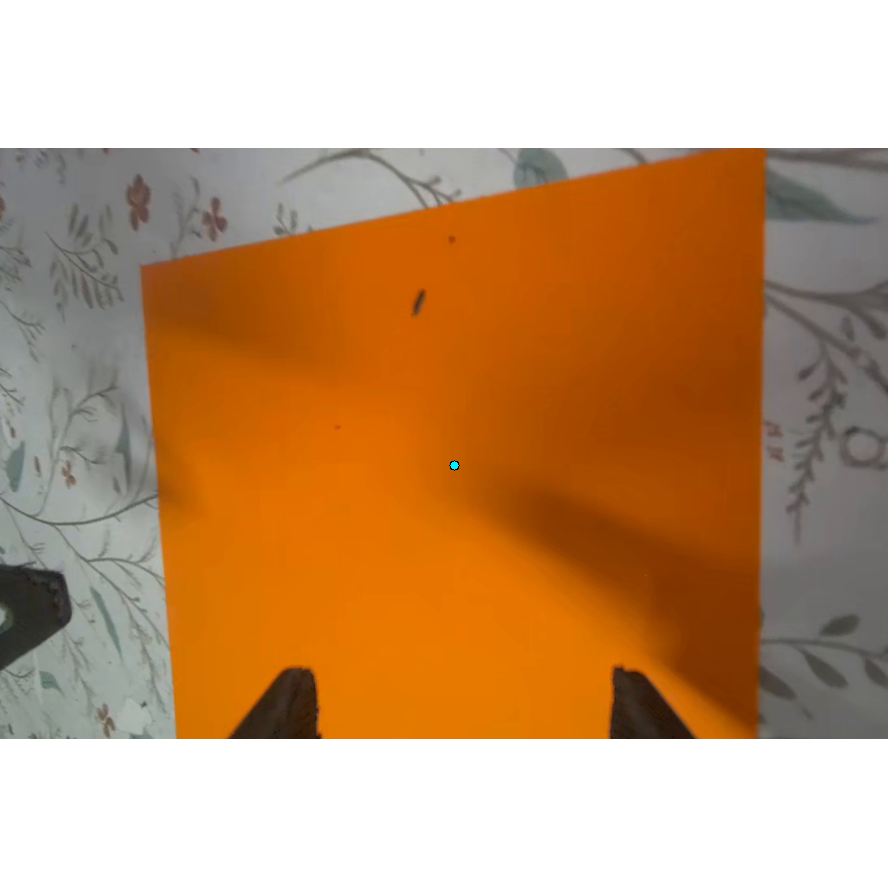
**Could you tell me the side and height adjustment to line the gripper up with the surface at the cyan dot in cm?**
left: 0.1 cm and up: 1.6 cm

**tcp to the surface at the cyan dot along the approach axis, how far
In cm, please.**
4.5 cm

